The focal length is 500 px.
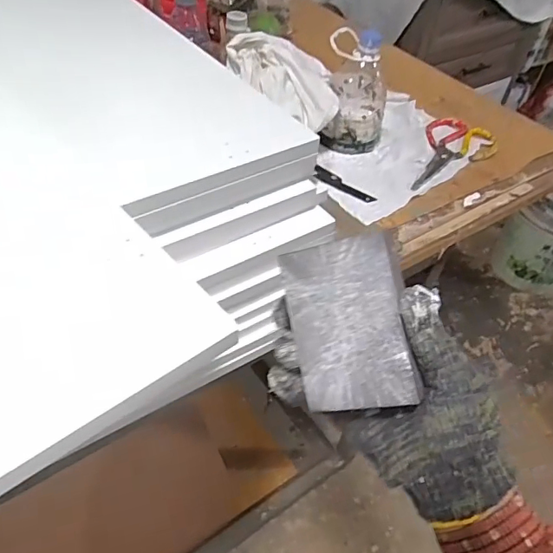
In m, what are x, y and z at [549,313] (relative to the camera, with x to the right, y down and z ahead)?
(0.946, 0.128, 1.744)

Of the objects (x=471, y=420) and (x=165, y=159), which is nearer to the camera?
(x=471, y=420)

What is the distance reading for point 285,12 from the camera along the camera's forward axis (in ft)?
3.288

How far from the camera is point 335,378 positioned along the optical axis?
0.997 feet

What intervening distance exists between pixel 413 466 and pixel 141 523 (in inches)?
38.91

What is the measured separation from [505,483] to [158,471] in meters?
0.998

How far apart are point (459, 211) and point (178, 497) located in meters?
0.873

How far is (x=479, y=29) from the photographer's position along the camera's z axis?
1633 mm

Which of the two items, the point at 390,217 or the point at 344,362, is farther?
the point at 390,217

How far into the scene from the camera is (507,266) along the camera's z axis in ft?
5.748

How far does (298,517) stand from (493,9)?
1.630 m

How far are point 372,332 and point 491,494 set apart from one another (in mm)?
108

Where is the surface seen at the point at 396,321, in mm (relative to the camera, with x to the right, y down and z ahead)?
(68, 25, 283)

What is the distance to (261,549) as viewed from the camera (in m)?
1.142

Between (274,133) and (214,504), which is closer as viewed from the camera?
(274,133)

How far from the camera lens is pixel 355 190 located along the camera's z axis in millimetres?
732

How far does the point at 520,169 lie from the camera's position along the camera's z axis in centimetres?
80.4

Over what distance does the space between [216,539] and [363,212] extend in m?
0.862

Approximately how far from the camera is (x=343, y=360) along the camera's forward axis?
0.300 meters

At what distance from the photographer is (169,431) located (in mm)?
1153

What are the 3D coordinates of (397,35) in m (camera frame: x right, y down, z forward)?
(0.353, -0.703, 1.469)

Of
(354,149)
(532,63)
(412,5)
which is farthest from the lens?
(532,63)

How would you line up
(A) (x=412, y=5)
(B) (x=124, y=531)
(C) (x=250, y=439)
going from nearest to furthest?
(B) (x=124, y=531) → (C) (x=250, y=439) → (A) (x=412, y=5)
